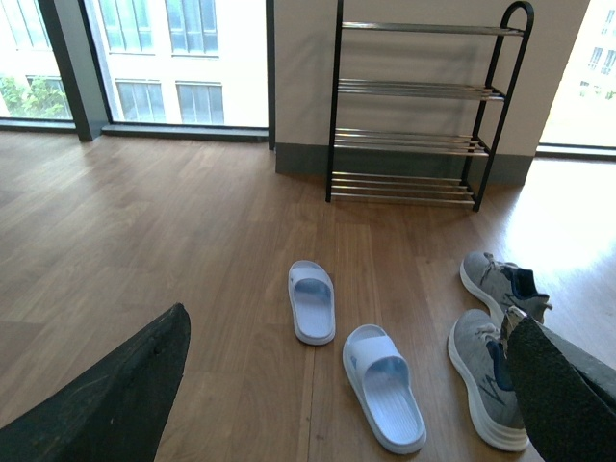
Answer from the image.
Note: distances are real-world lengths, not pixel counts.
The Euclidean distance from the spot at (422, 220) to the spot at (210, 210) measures 66.1 cm.
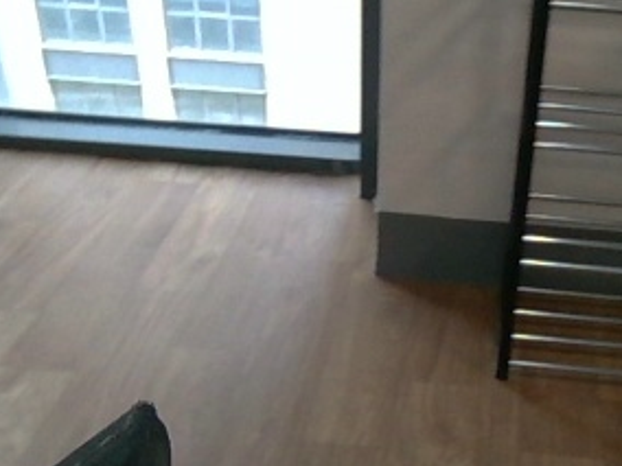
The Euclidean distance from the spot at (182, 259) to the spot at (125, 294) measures 10.3 cm.
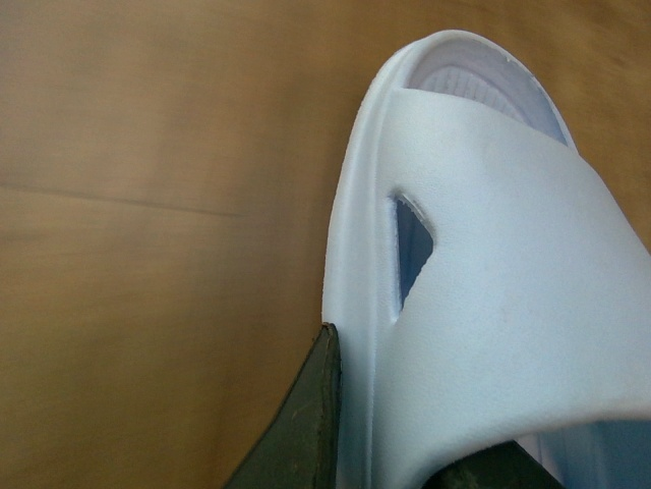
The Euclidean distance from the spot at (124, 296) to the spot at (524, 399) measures 12.7 cm.
